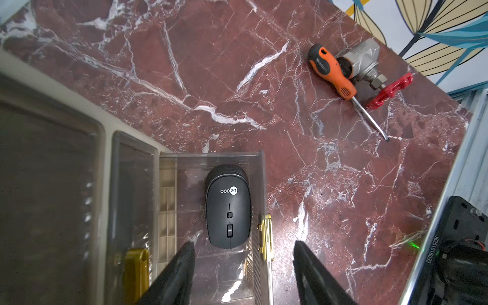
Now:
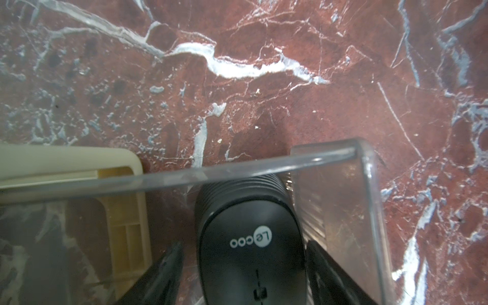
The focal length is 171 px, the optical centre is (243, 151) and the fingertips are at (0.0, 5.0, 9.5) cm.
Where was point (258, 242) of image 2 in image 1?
[231, 192]
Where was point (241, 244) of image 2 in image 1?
[224, 192]
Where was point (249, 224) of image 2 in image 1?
[228, 184]
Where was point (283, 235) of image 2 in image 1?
[241, 191]
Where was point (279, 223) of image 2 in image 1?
[240, 186]
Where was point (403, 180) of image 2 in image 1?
[297, 174]
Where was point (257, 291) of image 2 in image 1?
[228, 213]
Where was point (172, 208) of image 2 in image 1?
[188, 183]
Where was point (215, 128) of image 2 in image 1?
[213, 145]
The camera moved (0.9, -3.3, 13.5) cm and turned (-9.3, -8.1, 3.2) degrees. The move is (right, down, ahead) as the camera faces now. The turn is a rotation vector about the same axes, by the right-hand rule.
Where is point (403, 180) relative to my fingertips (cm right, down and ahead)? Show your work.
In image 1: (297, 174)
Lens distortion: small
Corrected for the turn = (297, 174) rotated by (9.3, 8.1, -3.2) degrees = (325, 143)
Disparity in x = 325 − 403 = -78 px
Pixels from centre = 325 − 243 = 82 px
Depth = (focal length × move right − pixels from centre × move ahead) ÷ disparity = (171 × 0.9 − 82 × 13.5) ÷ (-78) = (153.9 − 1107) ÷ (-78) = -953.1 ÷ (-78) = 12.2 cm
Right of the camera = (x − centre x) × depth ÷ focal length = (403 − 243) × 12.2 ÷ 171 = 11.4 cm
Down from the camera = (y − centre y) × depth ÷ focal length = (180 − 151) × 12.2 ÷ 171 = 2.1 cm
From the fingertips = (right, down, depth) − fingertips = (11.4, 2.1, 12.2) − (0.0, 5.0, 9.5) = (11.4, -2.9, 2.7) cm
If I closed now, would that point be between the fingertips? no
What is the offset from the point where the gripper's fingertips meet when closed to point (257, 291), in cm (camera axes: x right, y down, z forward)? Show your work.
In image 1: (228, 213)
Lens distortion: small
Corrected for the turn = (228, 213) rotated by (9.3, 8.1, -3.2) degrees = (255, 183)
Disparity in y = 183 − 291 = -108 px
Pixels from centre = 183 − 151 = 32 px
Depth = (focal length × move down − pixels from centre × move ahead) ÷ disparity = (171 × (-3.3) − 32 × 13.5) ÷ (-108) = (-564.3 − 432) ÷ (-108) = -996.3 ÷ (-108) = 9.2 cm
Right of the camera ≈ 0.8 cm
Down from the camera ≈ 7.1 cm
From the fingertips = (right, down, depth) − fingertips = (0.8, 7.1, 9.2) − (0.0, 5.0, 9.5) = (0.8, 2.1, -0.3) cm
If I closed now, would that point be between the fingertips? maybe
